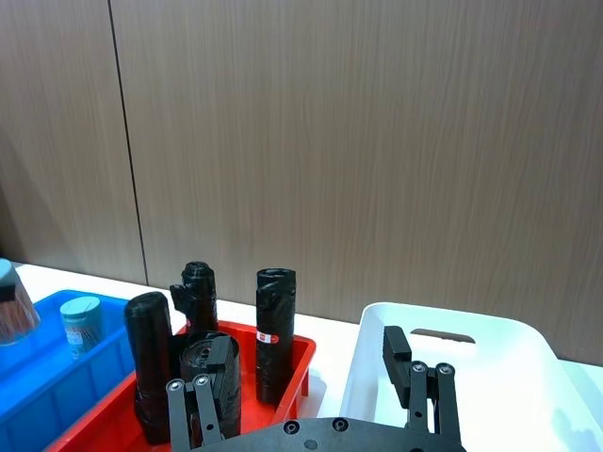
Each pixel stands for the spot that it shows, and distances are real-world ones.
[request] What is the Euclidean distance between the spot at [89, 317] and the spot at [373, 342]? Reply in plain English.
[reply] From the spot at [89, 317] to the spot at [373, 342] it is 381 mm.
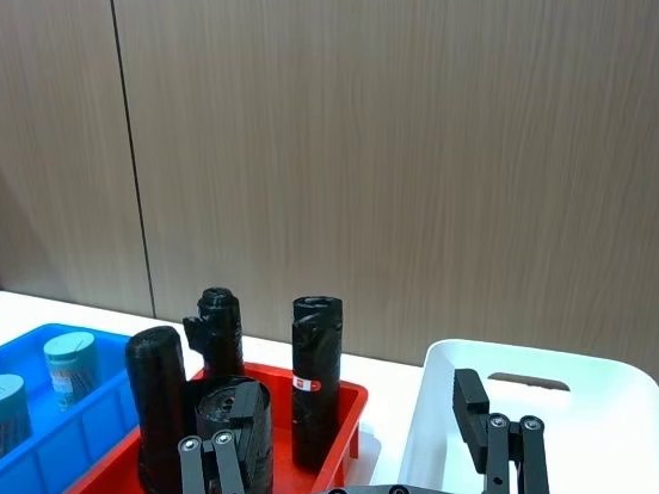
[request] What is the Euclidean distance between the spot at [247, 444] and the spot at [6, 45]? Reply in plain English.
[reply] From the spot at [247, 444] to the spot at [6, 45] it is 785 mm.
